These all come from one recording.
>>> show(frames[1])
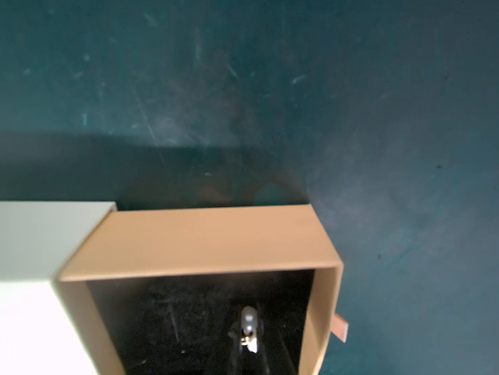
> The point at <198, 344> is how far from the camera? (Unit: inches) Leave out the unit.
3.9
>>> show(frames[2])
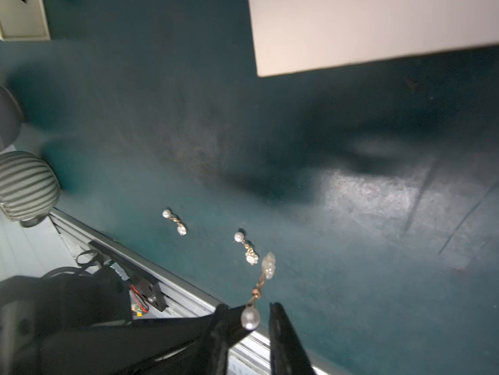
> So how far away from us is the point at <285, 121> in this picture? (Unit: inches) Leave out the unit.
5.1
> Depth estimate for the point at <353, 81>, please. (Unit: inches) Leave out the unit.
4.2
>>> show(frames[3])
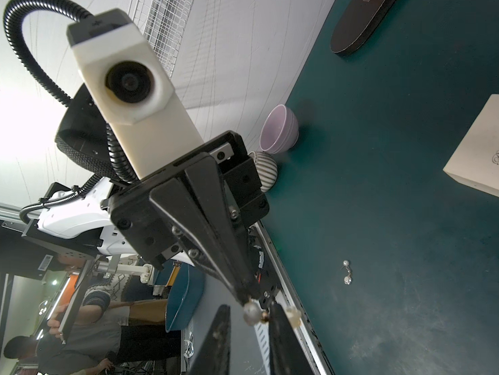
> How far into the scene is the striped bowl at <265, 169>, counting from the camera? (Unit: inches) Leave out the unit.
21.4
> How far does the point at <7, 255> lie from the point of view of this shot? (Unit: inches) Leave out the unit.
23.1
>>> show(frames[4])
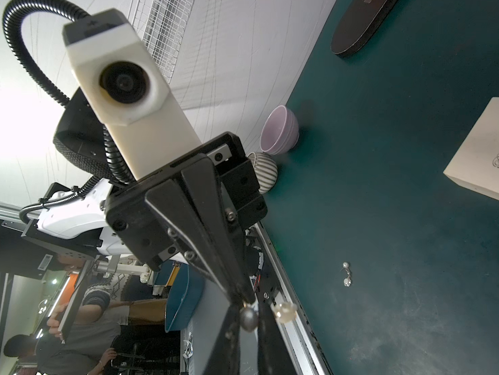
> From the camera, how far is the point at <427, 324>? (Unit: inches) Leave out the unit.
9.5
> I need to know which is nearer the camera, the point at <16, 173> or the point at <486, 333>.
point at <486, 333>
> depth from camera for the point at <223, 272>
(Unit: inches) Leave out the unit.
4.0
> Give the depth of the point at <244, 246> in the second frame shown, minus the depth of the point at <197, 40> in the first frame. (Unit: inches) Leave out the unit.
4.9
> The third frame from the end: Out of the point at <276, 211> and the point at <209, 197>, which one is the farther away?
point at <209, 197>
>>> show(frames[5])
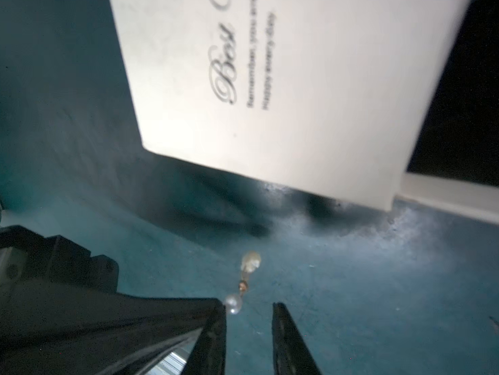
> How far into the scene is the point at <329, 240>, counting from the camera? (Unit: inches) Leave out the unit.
4.4
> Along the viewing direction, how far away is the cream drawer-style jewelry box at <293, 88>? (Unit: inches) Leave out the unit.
2.1
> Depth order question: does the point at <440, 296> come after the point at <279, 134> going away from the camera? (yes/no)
yes
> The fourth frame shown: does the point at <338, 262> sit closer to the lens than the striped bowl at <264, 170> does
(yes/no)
yes
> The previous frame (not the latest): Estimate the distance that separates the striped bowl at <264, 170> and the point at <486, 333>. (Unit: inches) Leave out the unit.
16.1
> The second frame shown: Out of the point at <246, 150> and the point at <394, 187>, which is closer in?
point at <394, 187>
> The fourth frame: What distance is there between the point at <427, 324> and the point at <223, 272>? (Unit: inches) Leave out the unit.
10.3
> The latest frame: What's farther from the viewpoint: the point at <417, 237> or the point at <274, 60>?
point at <417, 237>
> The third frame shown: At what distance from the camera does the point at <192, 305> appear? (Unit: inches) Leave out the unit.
29.4
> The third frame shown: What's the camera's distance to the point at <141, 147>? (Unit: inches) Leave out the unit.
5.2
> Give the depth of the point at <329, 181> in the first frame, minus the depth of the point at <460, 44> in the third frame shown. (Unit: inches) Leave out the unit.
-8.3
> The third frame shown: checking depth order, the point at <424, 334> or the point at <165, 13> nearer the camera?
point at <424, 334>
